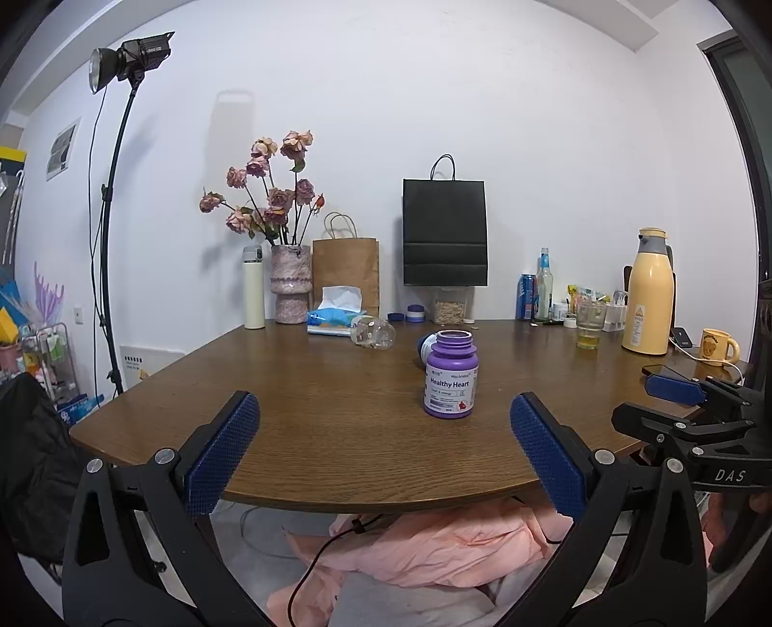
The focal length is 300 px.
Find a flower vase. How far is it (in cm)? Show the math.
Location: (290, 262)
Endpoints: (270, 284), (311, 284)
Span in the image = 311 − 270 = 41 px
Real span ≈ 12.4 cm
Distance from the camera = focal length × real span / span in the image = 300 × 12.4 / 41 = 90.7 cm
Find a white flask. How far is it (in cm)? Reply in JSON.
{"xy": [253, 255], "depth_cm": 75.7}
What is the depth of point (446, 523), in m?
0.24
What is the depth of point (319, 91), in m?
0.86
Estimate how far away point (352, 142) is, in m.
0.90
